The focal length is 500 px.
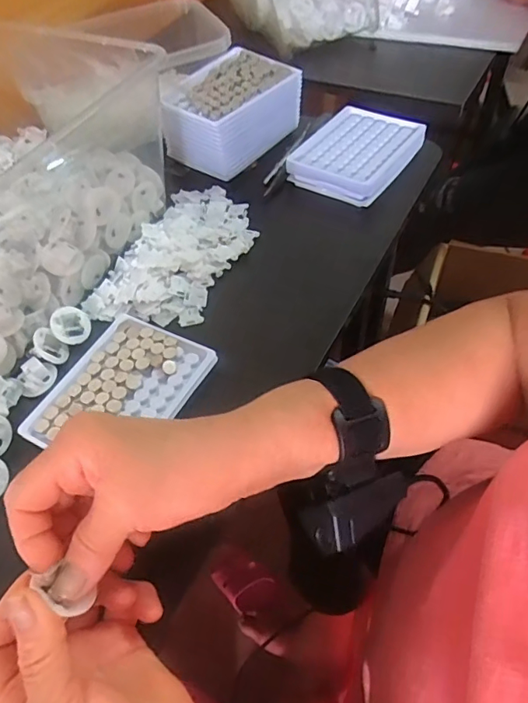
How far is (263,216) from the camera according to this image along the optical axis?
52.1 centimetres

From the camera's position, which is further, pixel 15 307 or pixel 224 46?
pixel 224 46

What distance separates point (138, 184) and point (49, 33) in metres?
0.144

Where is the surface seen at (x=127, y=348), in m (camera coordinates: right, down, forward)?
(-0.111, -0.002, 0.406)

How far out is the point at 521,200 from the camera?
919 mm

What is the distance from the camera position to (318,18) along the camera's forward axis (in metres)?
0.714

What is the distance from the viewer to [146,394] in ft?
1.265

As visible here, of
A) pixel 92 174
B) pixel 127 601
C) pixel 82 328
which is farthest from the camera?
pixel 92 174

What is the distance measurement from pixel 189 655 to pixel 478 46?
41.99 inches

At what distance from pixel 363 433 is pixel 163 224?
319 mm

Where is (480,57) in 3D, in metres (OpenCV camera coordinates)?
(0.302, -0.410, 0.734)

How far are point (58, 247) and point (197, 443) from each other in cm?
27.0

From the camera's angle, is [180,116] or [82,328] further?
[180,116]

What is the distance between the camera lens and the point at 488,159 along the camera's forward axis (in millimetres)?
972

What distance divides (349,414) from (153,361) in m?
0.179

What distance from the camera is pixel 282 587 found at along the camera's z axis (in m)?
0.942

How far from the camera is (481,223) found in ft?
3.187

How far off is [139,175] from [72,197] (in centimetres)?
8.9

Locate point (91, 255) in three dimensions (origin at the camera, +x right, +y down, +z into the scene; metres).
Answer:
(-0.156, -0.086, 0.457)

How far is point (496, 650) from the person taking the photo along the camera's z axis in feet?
0.750

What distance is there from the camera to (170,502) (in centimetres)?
23.5

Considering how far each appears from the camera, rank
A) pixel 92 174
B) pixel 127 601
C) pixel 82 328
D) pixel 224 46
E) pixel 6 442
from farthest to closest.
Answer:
pixel 224 46 > pixel 92 174 > pixel 82 328 > pixel 6 442 > pixel 127 601

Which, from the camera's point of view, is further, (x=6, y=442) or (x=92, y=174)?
(x=92, y=174)
